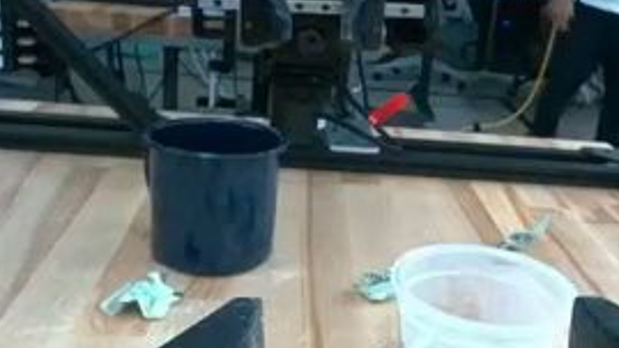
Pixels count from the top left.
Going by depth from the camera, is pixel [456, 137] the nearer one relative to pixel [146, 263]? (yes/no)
no

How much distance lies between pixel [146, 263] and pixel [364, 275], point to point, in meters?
0.153 m

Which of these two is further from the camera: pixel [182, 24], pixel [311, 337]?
pixel [182, 24]

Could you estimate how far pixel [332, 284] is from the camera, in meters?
0.520 m

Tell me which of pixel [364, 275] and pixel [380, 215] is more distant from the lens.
pixel [380, 215]

